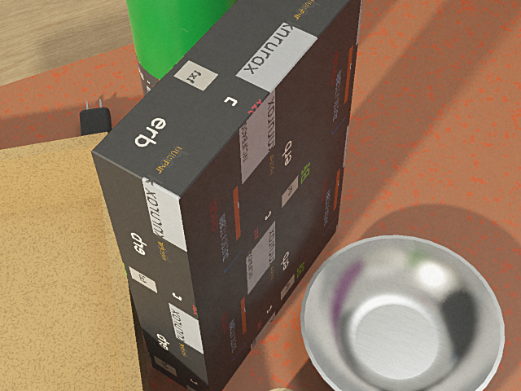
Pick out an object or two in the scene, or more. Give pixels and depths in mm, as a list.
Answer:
- bowl (401, 318): 681 mm

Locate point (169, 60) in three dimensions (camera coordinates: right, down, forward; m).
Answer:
(-0.065, -0.096, 0.607)

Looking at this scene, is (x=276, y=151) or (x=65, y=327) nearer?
(x=276, y=151)

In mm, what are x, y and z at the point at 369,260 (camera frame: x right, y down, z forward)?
(88, 53, 690)

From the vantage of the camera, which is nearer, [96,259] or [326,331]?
[326,331]

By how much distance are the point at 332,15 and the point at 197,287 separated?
17.8 cm

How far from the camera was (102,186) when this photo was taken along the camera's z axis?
46.3 centimetres

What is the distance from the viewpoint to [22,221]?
741mm

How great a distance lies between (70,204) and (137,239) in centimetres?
27.9

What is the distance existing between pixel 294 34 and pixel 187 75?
0.067m

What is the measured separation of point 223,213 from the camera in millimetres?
483

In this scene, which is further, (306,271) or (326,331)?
(306,271)

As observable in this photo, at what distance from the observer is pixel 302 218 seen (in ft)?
2.055

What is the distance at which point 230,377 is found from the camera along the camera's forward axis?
2.152 feet

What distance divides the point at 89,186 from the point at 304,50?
322 millimetres

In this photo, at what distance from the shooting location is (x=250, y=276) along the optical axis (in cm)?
58.1

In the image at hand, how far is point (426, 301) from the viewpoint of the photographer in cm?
68.8

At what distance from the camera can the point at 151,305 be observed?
1.836ft
